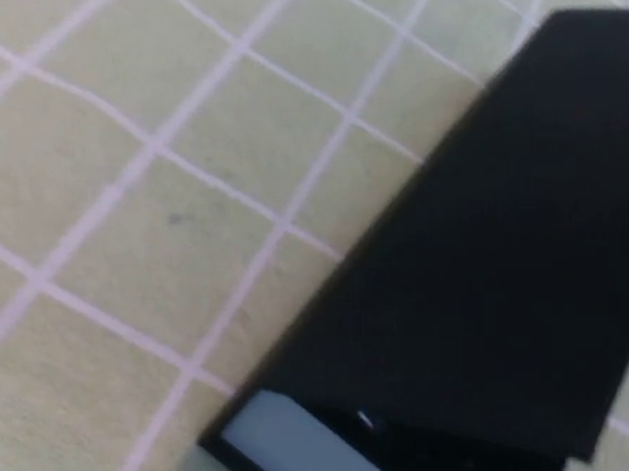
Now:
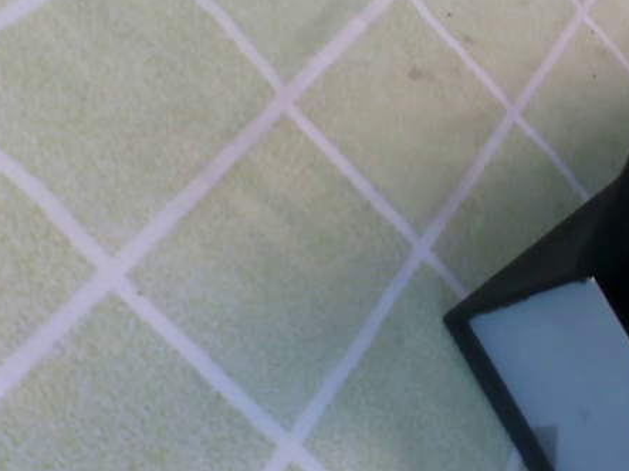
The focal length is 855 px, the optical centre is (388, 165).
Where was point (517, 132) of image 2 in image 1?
[288, 239]
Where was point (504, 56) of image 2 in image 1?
[269, 177]
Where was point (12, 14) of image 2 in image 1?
out of view
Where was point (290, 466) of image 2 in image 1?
out of view
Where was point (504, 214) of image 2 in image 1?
[279, 317]
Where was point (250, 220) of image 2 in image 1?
[12, 390]
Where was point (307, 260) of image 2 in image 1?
[71, 410]
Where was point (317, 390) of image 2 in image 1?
out of view
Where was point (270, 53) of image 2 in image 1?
[21, 244]
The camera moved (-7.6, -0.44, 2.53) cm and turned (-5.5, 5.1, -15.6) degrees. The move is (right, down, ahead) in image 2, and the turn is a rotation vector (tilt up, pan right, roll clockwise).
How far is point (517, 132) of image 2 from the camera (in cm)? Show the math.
Same point in image 1: (288, 239)
Lens distortion: small
Without the rotation = (288, 239) rotated by (5.5, -5.1, 15.6) degrees = (206, 118)
Disparity in x = 206 - 517 = -311 px
Pixels from centre = 206 - 388 = -182 px
Depth = (focal length * move right - pixels from centre * move ahead) / disparity = (855 * (-7.6) - (-182) * 2.53) / (-311) = (-6498 - (-460.46)) / (-311) = -6037.54 / (-311) = 19.4 cm
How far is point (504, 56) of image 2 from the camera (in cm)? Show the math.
Same point in image 1: (269, 177)
Lens distortion: small
Without the rotation = (269, 177) rotated by (5.5, -5.1, 15.6) degrees = (203, 52)
Disparity in x = 203 - 504 = -301 px
Pixels from centre = 203 - 388 = -185 px
Depth = (focal length * move right - pixels from centre * move ahead) / disparity = (855 * (-7.6) - (-185) * 2.53) / (-301) = (-6498 - (-468.05)) / (-301) = -6029.95 / (-301) = 20.0 cm
